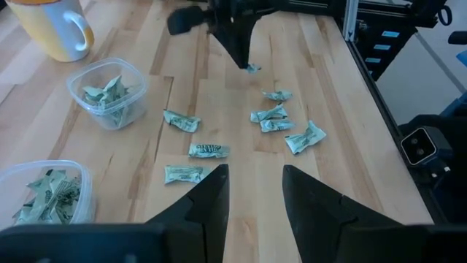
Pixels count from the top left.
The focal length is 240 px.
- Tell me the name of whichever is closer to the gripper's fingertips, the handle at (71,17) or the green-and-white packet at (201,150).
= green-and-white packet
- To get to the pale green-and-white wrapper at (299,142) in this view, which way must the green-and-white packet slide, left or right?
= right
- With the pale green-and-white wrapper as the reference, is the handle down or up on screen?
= up
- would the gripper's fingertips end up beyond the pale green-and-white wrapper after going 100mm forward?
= No.
